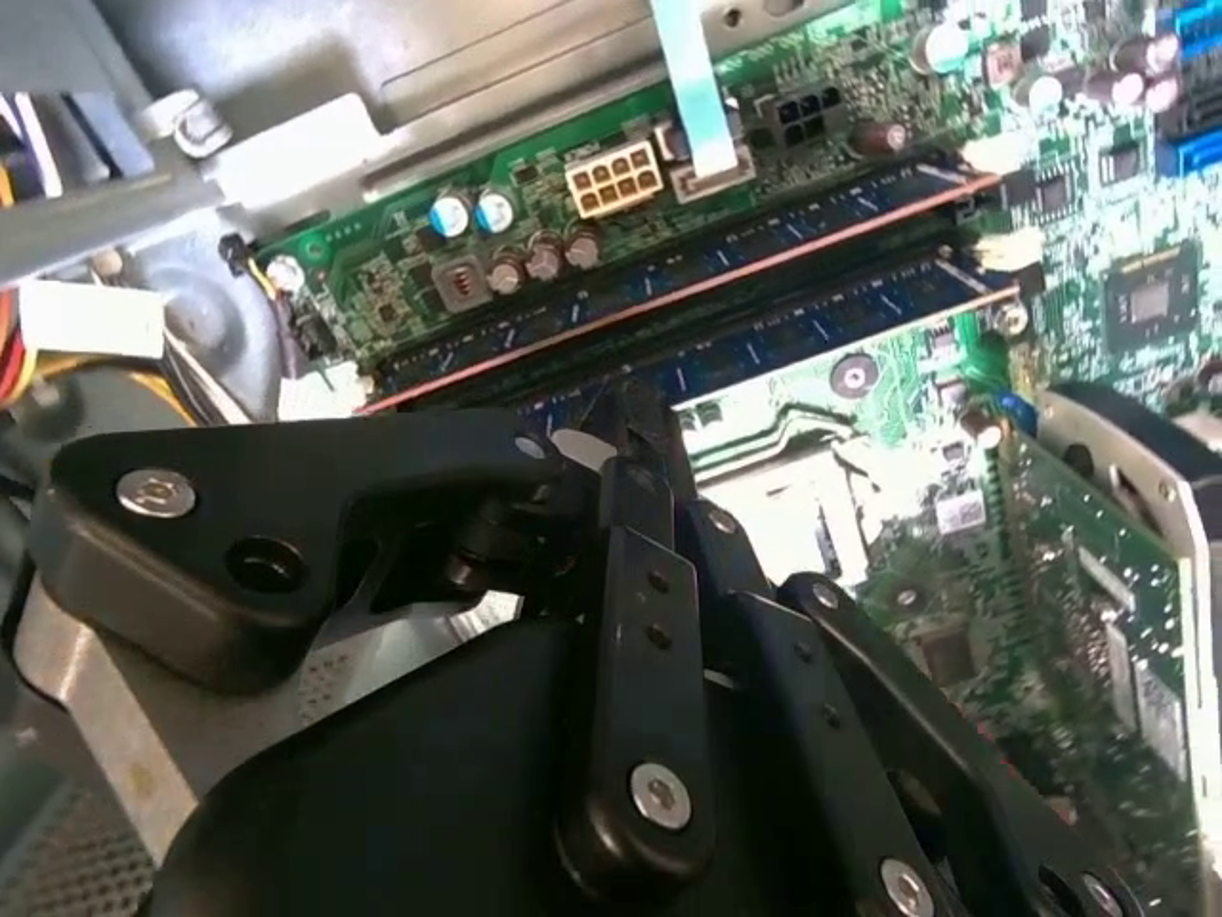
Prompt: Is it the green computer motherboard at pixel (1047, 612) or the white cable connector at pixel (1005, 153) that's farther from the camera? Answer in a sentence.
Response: Comparing the white cable connector at pixel (1005, 153) and the green computer motherboard at pixel (1047, 612), the more distant object is the green computer motherboard.

